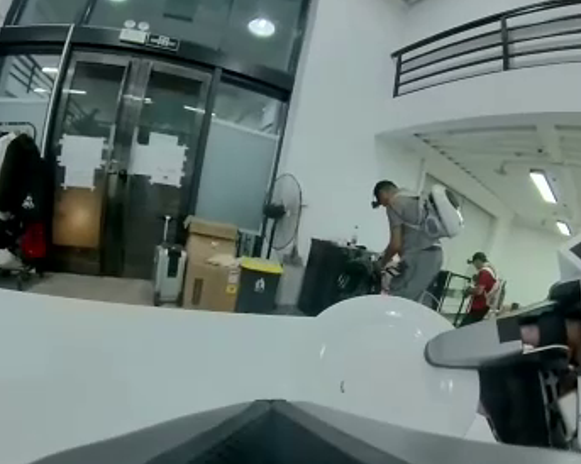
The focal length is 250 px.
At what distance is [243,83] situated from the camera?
2.89 m

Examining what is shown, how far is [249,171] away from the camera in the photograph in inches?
120.83

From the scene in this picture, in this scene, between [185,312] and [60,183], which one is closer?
[185,312]

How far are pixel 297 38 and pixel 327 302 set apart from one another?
340.4 centimetres

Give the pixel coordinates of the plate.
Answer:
(383, 346)

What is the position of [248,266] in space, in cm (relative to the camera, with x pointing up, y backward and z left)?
(-30.5, -223.4, 37.5)

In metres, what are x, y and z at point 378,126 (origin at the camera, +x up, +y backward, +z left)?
(1.441, -3.373, -1.186)

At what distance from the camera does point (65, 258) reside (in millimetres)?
2187

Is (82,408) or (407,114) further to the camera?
(407,114)

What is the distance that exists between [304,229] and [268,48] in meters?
2.38

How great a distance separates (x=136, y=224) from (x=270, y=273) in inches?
62.52

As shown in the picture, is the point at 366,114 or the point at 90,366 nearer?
the point at 90,366

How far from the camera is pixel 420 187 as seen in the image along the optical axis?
384.6 centimetres

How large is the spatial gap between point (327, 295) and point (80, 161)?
2.96m

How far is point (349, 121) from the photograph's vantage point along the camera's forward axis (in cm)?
318.5

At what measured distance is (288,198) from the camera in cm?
294.3

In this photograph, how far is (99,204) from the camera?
2.32m

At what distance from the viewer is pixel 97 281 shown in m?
2.22
